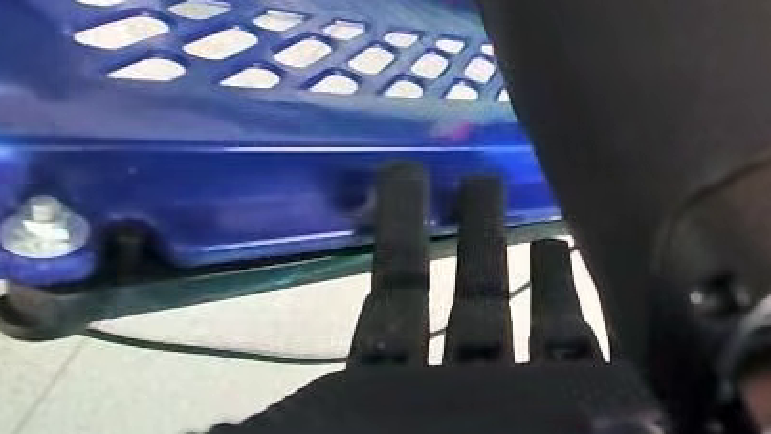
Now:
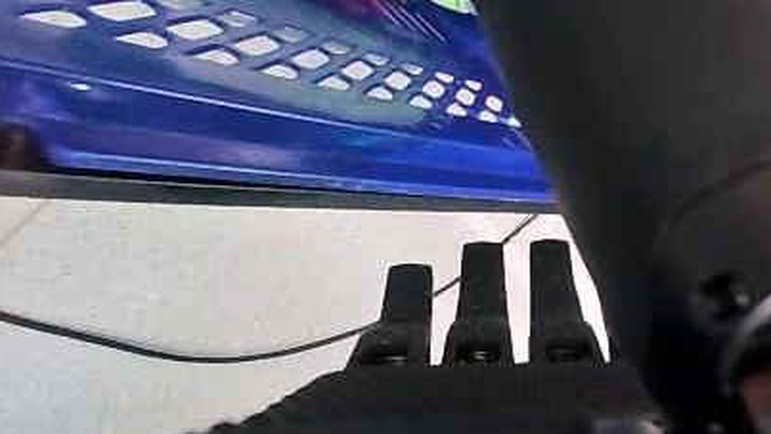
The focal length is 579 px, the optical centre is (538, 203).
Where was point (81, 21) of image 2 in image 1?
[179, 69]
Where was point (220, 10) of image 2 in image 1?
[325, 22]
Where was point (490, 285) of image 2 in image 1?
on the gripper
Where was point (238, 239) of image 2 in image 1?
hidden
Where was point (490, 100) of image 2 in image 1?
hidden
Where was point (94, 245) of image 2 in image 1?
hidden
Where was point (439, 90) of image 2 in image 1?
hidden
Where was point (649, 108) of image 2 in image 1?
on the gripper
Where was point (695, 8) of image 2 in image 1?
on the gripper
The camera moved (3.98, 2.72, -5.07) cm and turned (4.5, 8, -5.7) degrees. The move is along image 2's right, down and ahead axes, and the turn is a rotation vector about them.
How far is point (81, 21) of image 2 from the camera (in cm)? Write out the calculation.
Match in image 1: (179, 69)
Lens distortion: small
Without the rotation = (179, 69) rotated by (-4.5, -8, 5.7) degrees = (79, 63)
Shift in y = 63 − 21 = 42 px
Pixels from centre = 63 − 203 = -140 px
Depth = (focal length × move down − pixels from centre × move ahead) / shift = (579 × 2.72 − (-140) × (-5.07)) / 42 = (1574.88 − 709.8) / 42 = 865.08 / 42 = 20.6 cm
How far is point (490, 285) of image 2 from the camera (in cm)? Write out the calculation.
Match in image 1: it moves with the camera, so can't triangulate
Estimated depth ≈ 13.4 cm
